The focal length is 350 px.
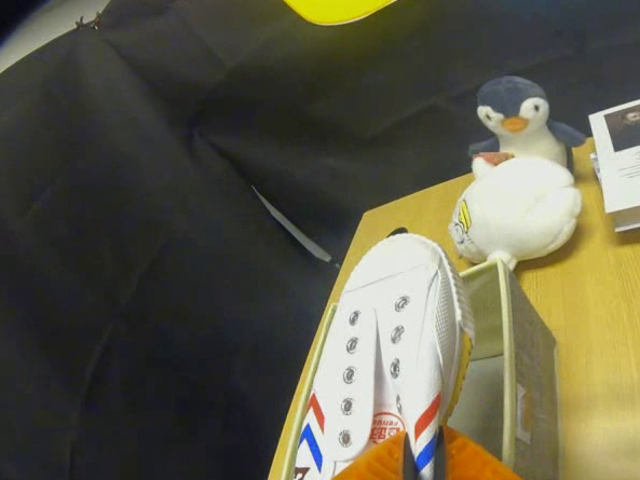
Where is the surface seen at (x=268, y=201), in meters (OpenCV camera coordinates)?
(-0.177, -0.150, 1.178)

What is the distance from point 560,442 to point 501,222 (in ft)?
0.994

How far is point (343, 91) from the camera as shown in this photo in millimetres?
763

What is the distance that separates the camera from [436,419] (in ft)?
0.361

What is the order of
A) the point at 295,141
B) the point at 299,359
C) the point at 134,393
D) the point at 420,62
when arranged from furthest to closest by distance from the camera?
the point at 299,359
the point at 295,141
the point at 134,393
the point at 420,62

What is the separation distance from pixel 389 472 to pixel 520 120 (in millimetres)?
488

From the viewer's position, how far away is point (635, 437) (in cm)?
16.9

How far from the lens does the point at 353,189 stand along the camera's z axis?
101.1cm

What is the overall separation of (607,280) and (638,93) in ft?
1.688

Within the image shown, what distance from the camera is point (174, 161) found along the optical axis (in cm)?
95.1

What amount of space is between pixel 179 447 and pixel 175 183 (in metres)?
0.790

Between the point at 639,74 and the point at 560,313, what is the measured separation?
58.9 cm

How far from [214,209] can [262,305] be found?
13.89 inches

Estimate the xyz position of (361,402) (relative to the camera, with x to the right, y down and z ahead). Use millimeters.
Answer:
(14, 79, 135)

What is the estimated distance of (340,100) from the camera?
0.788 m

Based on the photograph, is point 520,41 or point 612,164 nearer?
point 612,164

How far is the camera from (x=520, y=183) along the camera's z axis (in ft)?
1.270

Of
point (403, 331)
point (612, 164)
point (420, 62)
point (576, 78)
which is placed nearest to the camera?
point (403, 331)

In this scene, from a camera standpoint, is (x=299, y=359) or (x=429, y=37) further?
(x=299, y=359)

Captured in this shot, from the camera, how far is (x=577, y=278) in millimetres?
342

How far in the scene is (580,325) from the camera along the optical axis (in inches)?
11.76

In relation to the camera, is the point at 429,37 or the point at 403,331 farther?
the point at 429,37

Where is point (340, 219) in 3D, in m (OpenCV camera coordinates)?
(0.063, -0.075, 1.138)
